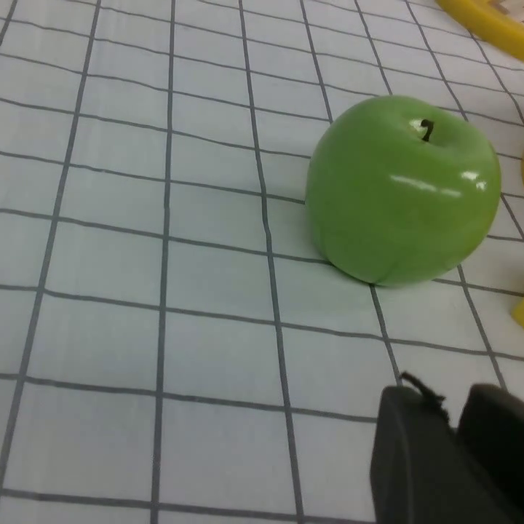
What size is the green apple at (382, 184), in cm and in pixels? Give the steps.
Real size ≈ 7.7 cm
Endpoints: (315, 151), (484, 236)
Size in pixels = √((484 − 315)² + (236 − 151)²) = 189 px
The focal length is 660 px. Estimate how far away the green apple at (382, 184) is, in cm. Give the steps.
Depth = focal length × real size / size in pixels = 660 × 7.7 / 189 = 26.9 cm
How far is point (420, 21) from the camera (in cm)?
51.3
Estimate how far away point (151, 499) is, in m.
0.21
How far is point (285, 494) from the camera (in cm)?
21.9
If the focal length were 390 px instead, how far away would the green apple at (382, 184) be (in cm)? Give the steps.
Depth = focal length × real size / size in pixels = 390 × 7.7 / 189 = 15.9 cm
